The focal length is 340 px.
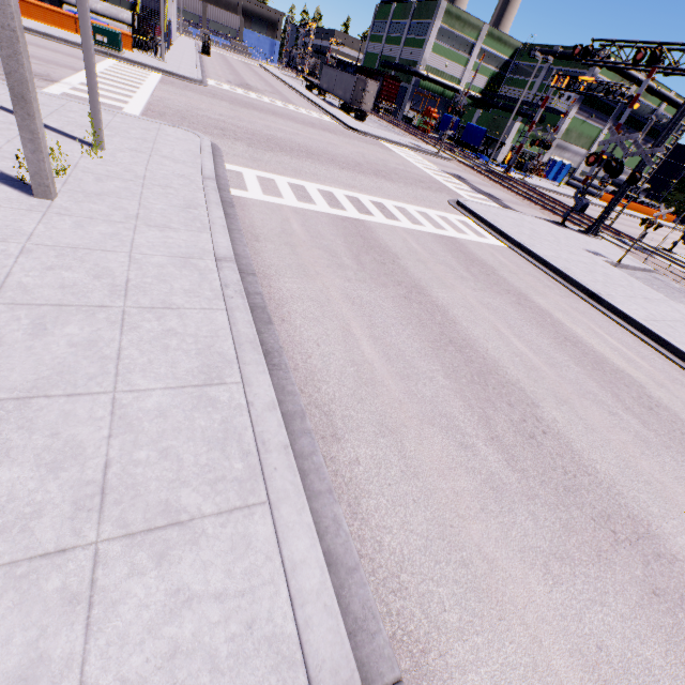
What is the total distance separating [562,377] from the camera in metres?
6.82

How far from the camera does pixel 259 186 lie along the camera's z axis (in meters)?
10.5

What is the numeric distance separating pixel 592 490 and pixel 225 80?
125 ft

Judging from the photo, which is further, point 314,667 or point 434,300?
point 434,300

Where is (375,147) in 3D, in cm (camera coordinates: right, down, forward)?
(238, -1425, 2498)

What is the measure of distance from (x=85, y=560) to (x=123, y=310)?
2906mm

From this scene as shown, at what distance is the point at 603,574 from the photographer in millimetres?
3738

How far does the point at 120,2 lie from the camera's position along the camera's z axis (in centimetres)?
4378

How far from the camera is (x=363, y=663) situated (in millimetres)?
2527

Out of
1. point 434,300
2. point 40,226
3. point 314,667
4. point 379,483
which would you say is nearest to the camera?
point 314,667

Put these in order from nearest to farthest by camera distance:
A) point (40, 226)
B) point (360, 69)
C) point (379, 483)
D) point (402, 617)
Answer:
1. point (402, 617)
2. point (379, 483)
3. point (40, 226)
4. point (360, 69)

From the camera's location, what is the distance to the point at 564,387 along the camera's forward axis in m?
6.53

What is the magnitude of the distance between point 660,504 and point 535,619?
318 cm

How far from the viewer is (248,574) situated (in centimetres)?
258

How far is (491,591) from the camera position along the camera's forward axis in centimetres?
326

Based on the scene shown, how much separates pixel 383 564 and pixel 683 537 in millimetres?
4316

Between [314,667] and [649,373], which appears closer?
[314,667]

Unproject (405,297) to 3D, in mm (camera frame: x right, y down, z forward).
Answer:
(1379, -1002, 7543)

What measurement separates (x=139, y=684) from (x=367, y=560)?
1.82 meters

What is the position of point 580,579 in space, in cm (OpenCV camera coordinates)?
(251, 250, 361)

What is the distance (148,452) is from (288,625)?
181 cm

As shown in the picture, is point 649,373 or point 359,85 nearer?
point 649,373

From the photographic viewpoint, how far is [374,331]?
613cm
